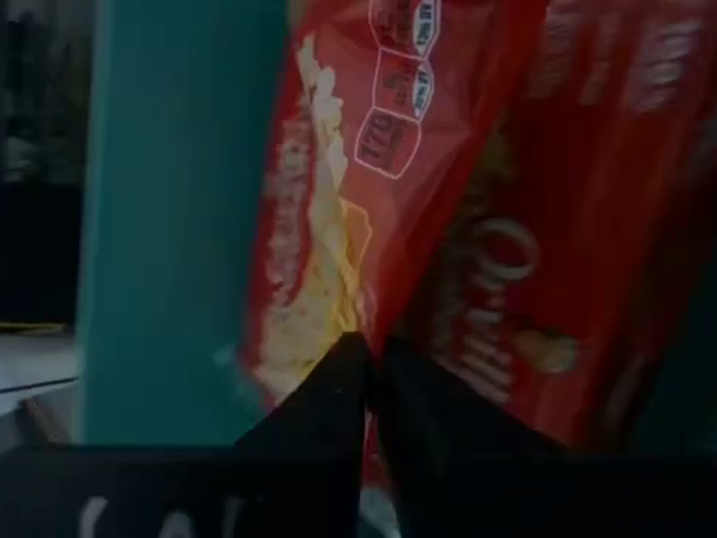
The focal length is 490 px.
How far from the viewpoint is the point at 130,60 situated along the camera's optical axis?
0.494 ft

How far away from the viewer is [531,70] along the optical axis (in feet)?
0.342

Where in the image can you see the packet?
(353,305)

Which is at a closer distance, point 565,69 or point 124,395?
point 565,69

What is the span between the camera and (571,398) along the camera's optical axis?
10.9 centimetres

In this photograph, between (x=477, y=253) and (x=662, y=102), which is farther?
(x=477, y=253)

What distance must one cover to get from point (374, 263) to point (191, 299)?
117 mm

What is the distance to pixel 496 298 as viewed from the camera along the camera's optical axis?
11.5 cm

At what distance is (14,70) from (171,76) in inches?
103.56

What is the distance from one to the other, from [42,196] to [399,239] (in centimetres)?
204.7

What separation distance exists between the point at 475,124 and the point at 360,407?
0.061 meters

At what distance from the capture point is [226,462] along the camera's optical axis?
0.033 meters

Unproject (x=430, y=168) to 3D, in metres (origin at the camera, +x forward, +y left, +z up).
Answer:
(0.101, -0.015, 0.021)

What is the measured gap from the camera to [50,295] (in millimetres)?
1710

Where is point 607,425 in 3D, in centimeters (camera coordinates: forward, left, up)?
(11.4, -5.8, -3.6)

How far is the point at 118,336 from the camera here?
0.586 ft

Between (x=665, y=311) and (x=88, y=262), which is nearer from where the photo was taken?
(x=665, y=311)

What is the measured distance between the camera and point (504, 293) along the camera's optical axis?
11.4cm
